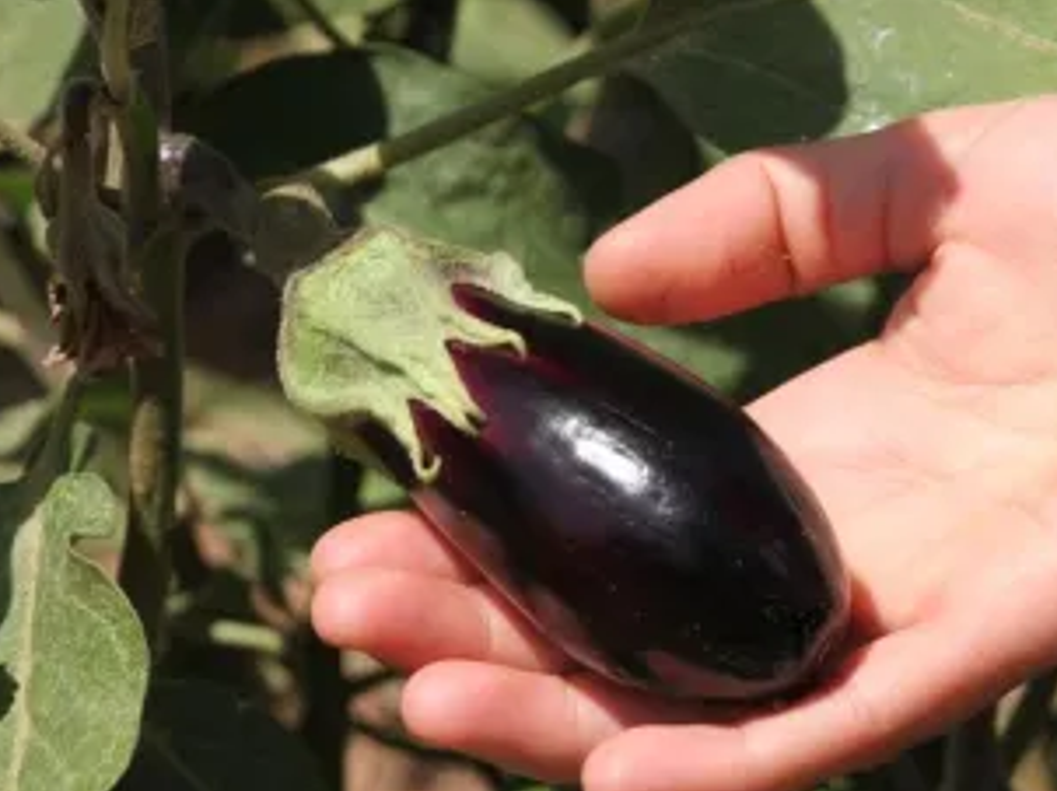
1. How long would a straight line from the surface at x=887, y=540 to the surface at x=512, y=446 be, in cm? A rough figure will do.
8
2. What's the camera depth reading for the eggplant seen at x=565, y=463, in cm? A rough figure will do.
60
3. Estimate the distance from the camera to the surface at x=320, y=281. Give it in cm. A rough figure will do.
59
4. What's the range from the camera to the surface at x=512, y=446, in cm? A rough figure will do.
60
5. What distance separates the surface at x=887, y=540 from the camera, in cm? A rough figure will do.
65
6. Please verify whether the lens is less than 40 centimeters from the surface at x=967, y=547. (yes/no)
no
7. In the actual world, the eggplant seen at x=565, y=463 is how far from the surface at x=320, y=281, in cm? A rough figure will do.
4
